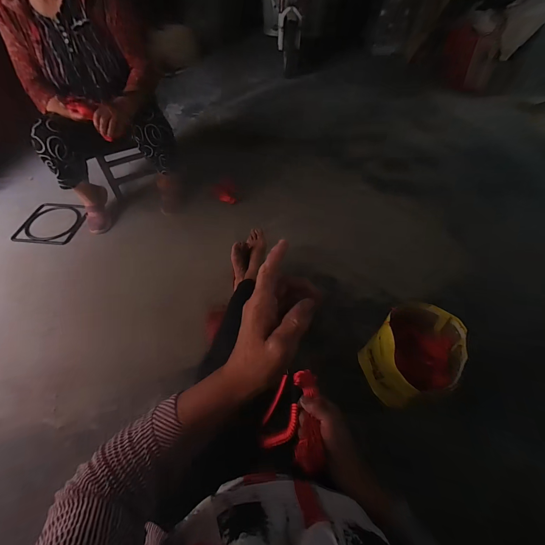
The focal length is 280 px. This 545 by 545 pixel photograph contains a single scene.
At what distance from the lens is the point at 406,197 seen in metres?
1.293

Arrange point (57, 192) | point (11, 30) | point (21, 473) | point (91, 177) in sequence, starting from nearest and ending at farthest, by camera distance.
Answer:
point (21, 473) < point (11, 30) < point (91, 177) < point (57, 192)

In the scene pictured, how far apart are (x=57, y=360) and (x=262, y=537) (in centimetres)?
93.5

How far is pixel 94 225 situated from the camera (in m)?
1.290

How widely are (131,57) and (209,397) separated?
124.1 centimetres

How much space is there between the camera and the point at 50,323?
0.989 metres

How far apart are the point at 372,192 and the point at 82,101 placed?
123.3 centimetres

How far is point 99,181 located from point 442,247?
5.047ft

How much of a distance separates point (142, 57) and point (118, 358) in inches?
42.27

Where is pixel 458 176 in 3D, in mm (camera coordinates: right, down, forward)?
(729, -376, 1097)

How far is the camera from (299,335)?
0.884ft

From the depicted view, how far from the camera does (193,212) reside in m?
1.366

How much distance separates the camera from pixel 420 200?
1233 mm

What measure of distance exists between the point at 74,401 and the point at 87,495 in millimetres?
736

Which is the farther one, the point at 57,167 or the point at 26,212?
the point at 26,212

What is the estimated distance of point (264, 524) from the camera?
311mm

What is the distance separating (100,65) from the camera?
100.6 cm

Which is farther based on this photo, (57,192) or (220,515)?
(57,192)

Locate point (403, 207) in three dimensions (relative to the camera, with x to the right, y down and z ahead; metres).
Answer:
(0.606, -0.299, 1.292)

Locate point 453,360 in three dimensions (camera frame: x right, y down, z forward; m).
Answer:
(0.504, 0.245, 0.776)

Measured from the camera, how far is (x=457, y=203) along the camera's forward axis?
110.0 centimetres

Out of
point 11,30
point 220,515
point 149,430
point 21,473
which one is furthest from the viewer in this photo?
point 11,30
